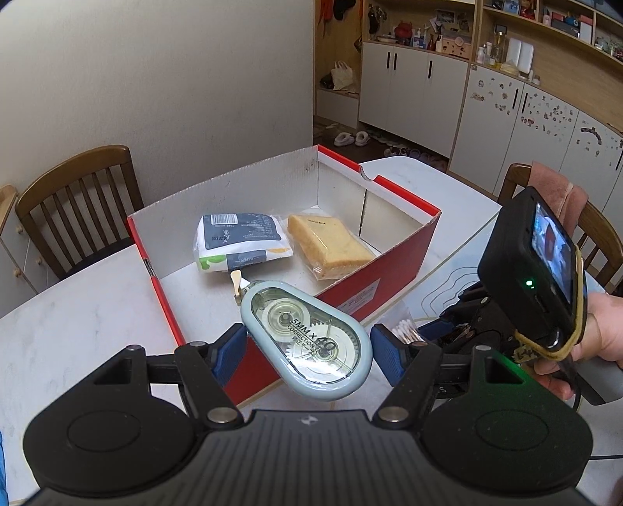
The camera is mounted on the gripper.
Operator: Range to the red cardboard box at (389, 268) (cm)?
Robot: Estimated at 26.8 cm.
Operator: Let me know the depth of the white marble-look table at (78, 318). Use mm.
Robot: I'd say 300 mm.
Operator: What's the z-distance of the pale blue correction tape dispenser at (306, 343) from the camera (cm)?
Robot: Maybe 14.2 cm.
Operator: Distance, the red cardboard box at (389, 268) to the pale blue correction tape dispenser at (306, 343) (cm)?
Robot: Roughly 15.2 cm.
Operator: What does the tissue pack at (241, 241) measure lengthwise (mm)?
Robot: About 112 mm, I think.
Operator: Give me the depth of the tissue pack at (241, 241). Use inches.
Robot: 12.9 in.
